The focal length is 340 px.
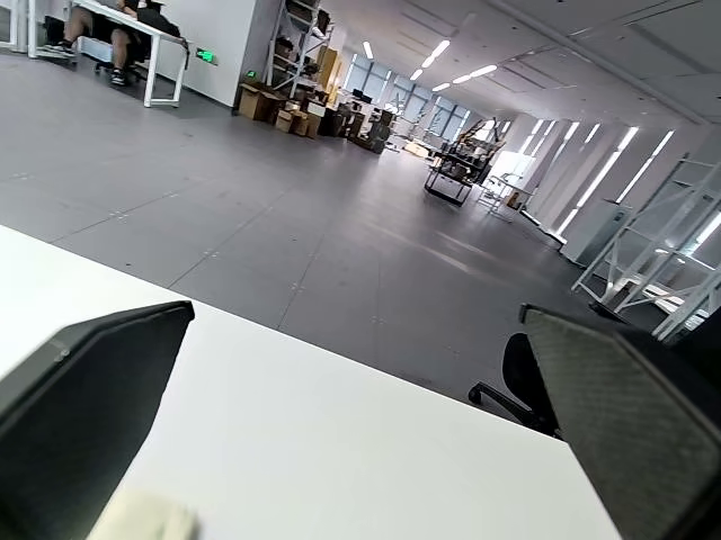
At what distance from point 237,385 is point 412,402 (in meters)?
0.20

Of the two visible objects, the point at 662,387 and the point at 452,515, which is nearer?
the point at 662,387

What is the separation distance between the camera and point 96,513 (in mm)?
63

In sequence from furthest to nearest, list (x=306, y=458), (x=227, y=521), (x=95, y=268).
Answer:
1. (x=95, y=268)
2. (x=306, y=458)
3. (x=227, y=521)

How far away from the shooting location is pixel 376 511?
27.2cm

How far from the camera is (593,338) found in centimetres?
6.9

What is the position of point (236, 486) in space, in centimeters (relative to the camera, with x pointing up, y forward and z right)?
(-14.0, 24.2, -8.8)

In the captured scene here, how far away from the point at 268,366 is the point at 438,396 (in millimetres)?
210

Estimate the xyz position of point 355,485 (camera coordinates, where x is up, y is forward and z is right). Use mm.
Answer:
(-162, 281, -4)

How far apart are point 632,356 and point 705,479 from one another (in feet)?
0.07

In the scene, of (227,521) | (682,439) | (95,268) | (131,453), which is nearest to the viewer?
(682,439)

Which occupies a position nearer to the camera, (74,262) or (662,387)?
(662,387)

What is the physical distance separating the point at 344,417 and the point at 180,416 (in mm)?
143

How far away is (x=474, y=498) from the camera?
1.051 feet

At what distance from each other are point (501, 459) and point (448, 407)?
75mm

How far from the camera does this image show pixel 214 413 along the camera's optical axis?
0.921 feet

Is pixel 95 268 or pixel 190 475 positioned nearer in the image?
pixel 190 475

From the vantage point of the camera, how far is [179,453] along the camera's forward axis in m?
0.24

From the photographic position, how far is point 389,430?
0.34m

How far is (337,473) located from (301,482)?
33 millimetres

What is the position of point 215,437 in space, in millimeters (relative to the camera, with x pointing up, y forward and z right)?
(-115, 265, -112)

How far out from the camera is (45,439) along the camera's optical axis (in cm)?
5.1

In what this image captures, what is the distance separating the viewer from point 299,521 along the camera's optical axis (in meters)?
0.24
